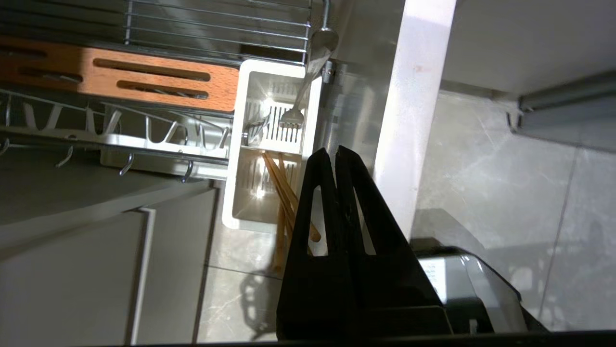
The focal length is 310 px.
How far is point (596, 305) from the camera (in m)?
0.909
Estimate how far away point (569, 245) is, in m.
0.895
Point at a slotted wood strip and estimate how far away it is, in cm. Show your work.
Location: (144, 81)
Edges: (114, 97), (119, 51)
Size in pixels = sqrt((119 - 114)^2 + (97 - 51)^2) = 46 px
Physical size ≈ 4.8 cm
Depth = focal length * physical size / size in pixels = 310 * 4.8 / 46 = 32.3 cm
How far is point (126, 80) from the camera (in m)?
0.323
